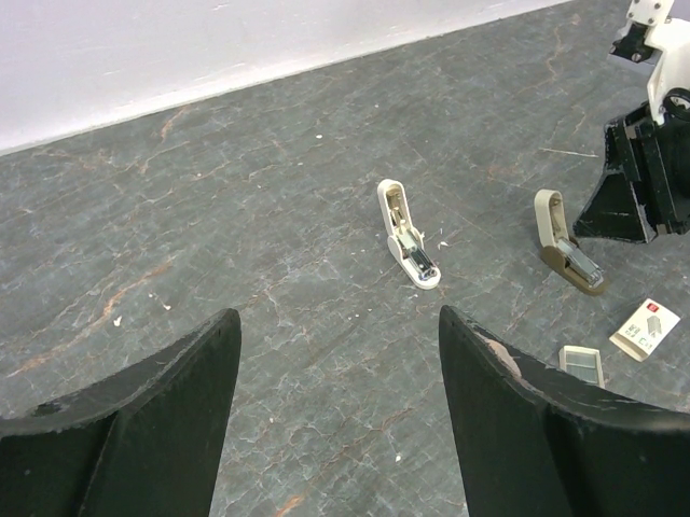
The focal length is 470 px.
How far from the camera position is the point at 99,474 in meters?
0.06

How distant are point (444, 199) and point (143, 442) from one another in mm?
482

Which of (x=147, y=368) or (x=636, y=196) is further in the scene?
(x=636, y=196)

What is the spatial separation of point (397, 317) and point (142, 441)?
14.57 inches

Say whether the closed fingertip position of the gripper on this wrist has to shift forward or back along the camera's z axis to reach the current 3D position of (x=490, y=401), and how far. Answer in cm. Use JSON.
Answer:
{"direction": "back", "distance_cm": 5.2}

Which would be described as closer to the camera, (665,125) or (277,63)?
(665,125)

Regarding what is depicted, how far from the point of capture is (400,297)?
450 mm

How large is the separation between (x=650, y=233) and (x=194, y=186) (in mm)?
463

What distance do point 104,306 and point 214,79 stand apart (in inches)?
14.81

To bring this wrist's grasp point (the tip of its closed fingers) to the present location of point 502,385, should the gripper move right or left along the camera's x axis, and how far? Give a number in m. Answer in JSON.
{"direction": "right", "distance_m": 0.033}

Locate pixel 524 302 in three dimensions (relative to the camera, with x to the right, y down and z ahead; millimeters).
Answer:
(170, 42, 442)

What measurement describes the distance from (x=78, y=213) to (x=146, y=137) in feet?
0.46

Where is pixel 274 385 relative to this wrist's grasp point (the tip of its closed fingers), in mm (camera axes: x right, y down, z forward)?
(-59, 90, 252)

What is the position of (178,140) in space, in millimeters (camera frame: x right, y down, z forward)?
(-216, -153, 602)

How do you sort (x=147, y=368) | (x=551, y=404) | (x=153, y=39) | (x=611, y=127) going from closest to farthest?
1. (x=551, y=404)
2. (x=147, y=368)
3. (x=611, y=127)
4. (x=153, y=39)

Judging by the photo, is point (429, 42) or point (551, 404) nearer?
point (551, 404)

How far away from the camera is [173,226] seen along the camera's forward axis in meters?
0.52

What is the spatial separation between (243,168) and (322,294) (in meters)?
0.21

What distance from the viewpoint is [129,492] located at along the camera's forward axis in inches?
2.83

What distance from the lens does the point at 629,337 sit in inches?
15.72

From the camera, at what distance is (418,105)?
2.077 feet

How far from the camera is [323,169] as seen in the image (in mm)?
562

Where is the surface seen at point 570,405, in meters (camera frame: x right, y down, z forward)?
(0.036, 0.023, 0.074)

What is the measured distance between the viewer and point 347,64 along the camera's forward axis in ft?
2.29

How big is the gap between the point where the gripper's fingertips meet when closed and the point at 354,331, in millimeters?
285

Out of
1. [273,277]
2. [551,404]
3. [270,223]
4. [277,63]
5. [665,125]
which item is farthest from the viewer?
[277,63]

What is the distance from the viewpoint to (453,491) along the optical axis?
0.35 meters
